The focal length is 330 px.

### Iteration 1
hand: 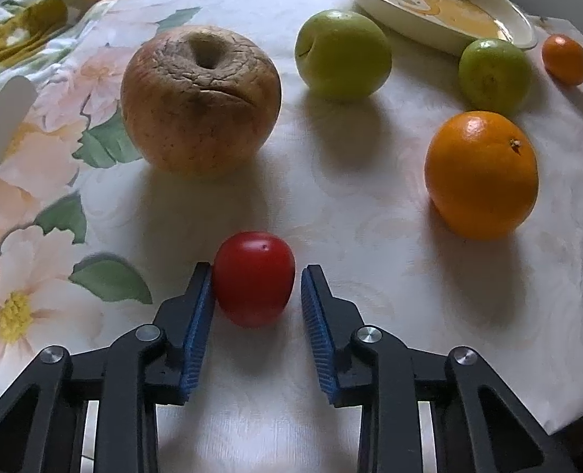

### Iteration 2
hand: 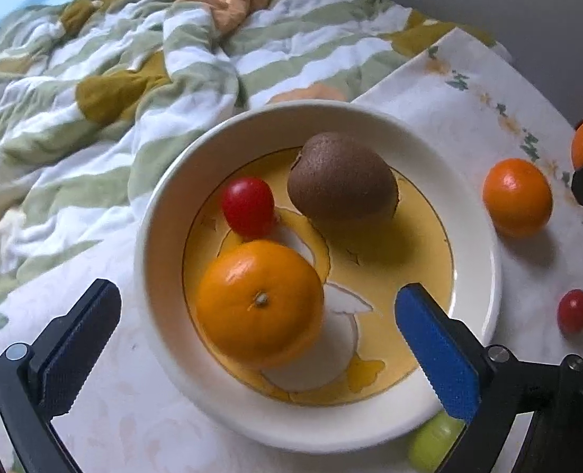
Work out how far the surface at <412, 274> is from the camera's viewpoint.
18.6 centimetres
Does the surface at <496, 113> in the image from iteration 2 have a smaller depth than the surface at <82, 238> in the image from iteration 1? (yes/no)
no
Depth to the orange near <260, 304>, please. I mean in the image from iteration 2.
12.8 centimetres
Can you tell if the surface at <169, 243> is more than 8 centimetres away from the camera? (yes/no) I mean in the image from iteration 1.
yes
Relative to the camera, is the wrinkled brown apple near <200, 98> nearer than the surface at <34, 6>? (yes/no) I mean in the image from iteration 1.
yes
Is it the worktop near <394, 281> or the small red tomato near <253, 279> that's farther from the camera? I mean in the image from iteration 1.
the worktop
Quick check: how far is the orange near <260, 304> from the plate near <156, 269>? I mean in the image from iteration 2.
6.5 centimetres
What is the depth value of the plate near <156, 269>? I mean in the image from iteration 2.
15.8 centimetres
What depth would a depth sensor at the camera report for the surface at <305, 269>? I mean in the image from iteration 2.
14.0 centimetres
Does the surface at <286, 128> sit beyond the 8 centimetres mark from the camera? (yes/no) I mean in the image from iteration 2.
yes
